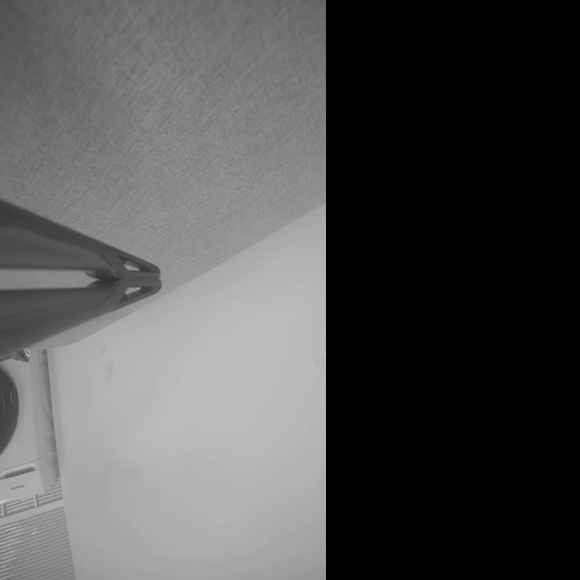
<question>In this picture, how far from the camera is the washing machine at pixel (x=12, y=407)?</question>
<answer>Around 104.9 cm.</answer>
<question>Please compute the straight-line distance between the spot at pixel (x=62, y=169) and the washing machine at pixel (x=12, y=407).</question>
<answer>Around 130.2 cm.</answer>
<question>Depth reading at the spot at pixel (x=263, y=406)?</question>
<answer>Around 56.0 cm.</answer>
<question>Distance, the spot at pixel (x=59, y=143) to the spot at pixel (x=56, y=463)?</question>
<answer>Around 147.1 cm.</answer>
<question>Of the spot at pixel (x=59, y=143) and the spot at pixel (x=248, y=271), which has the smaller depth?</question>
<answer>The spot at pixel (x=59, y=143).</answer>
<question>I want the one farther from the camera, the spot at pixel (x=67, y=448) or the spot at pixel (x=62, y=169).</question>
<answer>The spot at pixel (x=67, y=448).</answer>
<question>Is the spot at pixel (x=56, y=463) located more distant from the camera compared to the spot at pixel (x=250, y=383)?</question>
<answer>Yes.</answer>
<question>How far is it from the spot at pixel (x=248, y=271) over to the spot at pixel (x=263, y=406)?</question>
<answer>Around 35.3 cm.</answer>
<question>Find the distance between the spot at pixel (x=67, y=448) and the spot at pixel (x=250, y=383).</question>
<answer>Around 100.8 cm.</answer>
